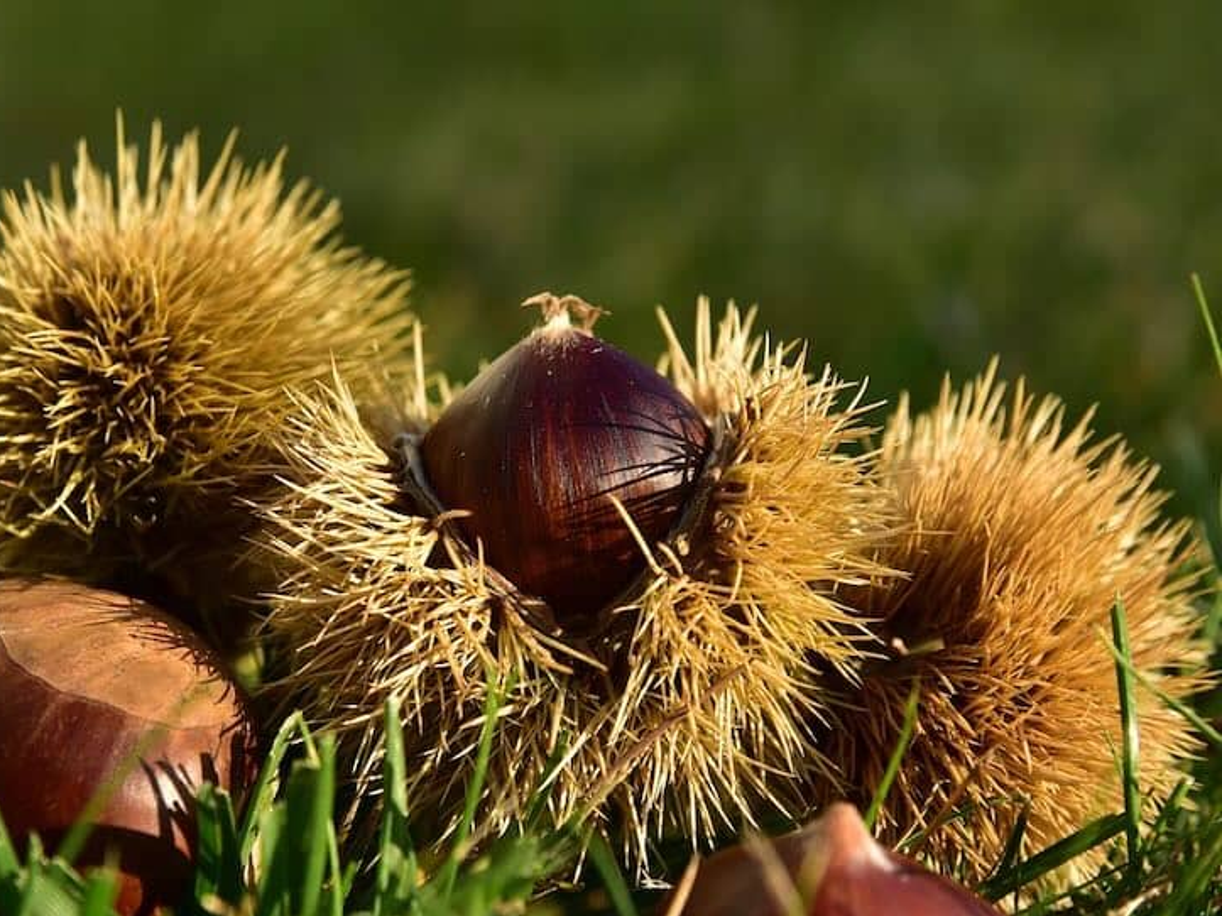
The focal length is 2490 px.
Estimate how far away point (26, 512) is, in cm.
28.6
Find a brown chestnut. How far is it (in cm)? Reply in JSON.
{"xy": [565, 460], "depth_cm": 25.7}
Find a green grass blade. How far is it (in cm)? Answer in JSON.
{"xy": [1129, 732], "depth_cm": 25.7}
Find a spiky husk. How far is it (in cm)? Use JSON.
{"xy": [649, 668], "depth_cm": 25.5}
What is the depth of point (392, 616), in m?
0.256
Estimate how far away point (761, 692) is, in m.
0.255
